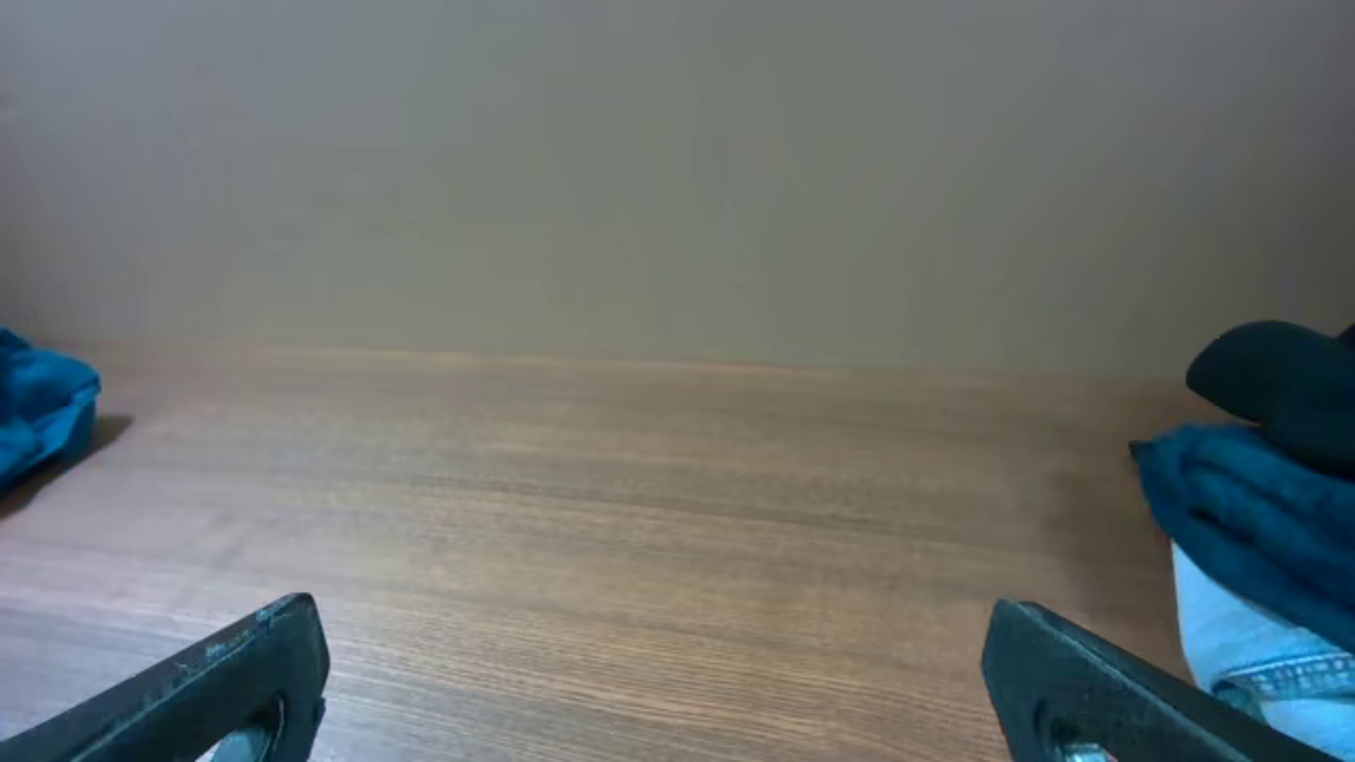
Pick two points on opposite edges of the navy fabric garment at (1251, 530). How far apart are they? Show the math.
True size ≈ 6.3 cm
Opposite edges: (1223, 584), (1289, 458)
Size in the image = √((1289 - 1223)² + (584 - 458)²) = 142 px
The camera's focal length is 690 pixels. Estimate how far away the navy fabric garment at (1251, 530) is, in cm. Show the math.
Distance from the camera = focal length × true size / size in the image = 690 × 6.3 / 142 = 30.6 cm
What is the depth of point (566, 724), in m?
0.299
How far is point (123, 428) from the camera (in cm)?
59.2
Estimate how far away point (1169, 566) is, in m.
0.365
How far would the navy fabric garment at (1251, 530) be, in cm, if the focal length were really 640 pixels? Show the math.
Distance from the camera = focal length × true size / size in the image = 640 × 6.3 / 142 = 28.4 cm
